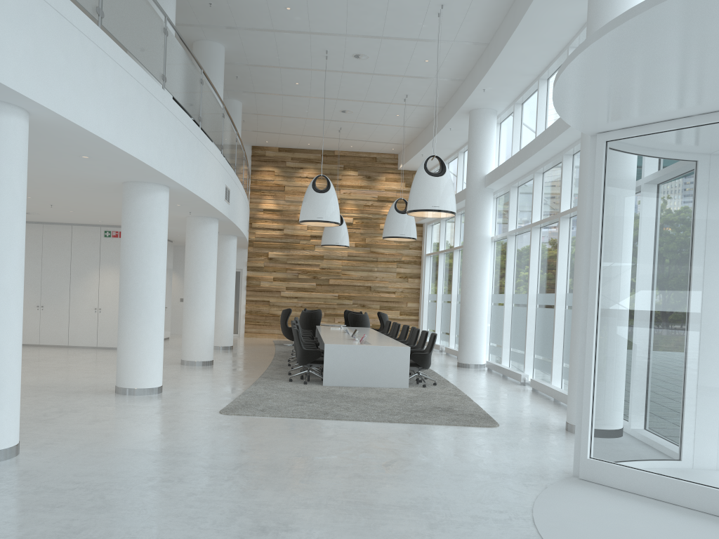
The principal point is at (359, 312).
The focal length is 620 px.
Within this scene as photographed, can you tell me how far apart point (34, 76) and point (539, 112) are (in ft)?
32.0

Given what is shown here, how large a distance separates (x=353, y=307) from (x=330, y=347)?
11347mm

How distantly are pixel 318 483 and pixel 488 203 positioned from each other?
10.9 metres

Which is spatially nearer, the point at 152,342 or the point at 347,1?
the point at 152,342

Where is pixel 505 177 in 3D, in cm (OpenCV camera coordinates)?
(315, -291, 1339)

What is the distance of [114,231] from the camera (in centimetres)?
1550

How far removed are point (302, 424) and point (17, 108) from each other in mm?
4424

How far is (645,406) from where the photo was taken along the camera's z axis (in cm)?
524

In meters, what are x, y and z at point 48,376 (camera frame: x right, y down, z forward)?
(-5.27, 1.08, 10.55)

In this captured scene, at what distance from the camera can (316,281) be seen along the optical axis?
2198 cm

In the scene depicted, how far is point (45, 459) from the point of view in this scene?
555 cm

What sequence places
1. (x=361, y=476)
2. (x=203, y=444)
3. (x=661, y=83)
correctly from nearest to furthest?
1. (x=661, y=83)
2. (x=361, y=476)
3. (x=203, y=444)

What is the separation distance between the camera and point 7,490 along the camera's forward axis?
184 inches

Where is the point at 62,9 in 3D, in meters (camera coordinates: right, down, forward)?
(-2.67, -2.73, 5.61)

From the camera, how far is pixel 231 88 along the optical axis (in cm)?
1568

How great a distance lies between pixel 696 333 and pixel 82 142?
626 centimetres

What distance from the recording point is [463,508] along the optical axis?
4717 mm

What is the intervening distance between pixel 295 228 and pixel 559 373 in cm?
1299

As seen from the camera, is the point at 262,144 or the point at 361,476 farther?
the point at 262,144

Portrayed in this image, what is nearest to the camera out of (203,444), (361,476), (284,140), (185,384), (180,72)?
(361,476)

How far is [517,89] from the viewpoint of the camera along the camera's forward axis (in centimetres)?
1328

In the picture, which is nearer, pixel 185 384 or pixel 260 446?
pixel 260 446

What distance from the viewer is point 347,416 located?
8089mm
